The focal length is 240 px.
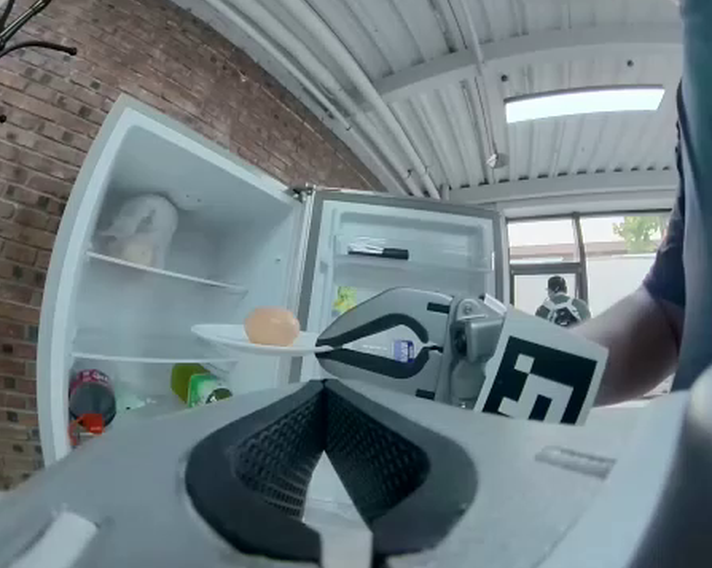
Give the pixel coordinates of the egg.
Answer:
[271,325]

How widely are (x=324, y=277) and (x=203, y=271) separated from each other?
54.0 centimetres

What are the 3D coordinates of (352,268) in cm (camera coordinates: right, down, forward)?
(-0.6, -3.4, 51.3)

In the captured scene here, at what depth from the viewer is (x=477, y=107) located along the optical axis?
5.732ft

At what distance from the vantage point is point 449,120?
6.376ft

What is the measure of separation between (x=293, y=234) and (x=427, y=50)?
1785mm

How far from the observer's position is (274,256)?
23.88 inches

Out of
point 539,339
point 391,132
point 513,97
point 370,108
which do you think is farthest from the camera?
point 391,132

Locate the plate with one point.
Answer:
[220, 334]

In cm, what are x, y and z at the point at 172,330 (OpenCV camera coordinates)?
(-61.0, 16.7, 67.4)

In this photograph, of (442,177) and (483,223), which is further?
(442,177)

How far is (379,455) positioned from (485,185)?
141.35 inches

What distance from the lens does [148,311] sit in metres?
0.61

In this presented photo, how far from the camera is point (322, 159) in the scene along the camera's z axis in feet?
5.27

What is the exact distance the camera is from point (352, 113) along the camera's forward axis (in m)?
1.49

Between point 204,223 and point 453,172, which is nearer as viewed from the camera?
point 204,223

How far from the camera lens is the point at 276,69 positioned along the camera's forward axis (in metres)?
1.10

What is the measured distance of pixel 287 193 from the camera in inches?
22.43

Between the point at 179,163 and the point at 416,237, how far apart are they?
54.3 cm
